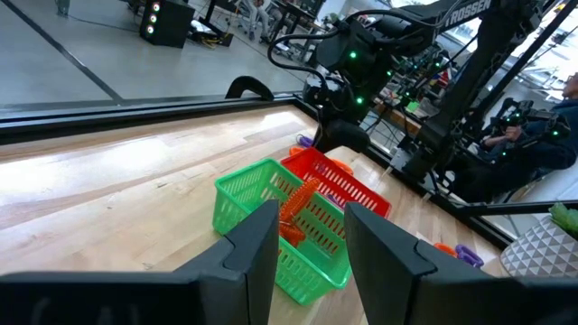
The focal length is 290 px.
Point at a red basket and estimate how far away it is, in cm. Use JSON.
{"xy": [310, 165], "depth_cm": 46.4}
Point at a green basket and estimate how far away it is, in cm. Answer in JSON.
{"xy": [313, 267], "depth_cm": 24.9}
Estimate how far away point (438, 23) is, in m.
0.427
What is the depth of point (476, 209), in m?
0.682
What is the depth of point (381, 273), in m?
0.076
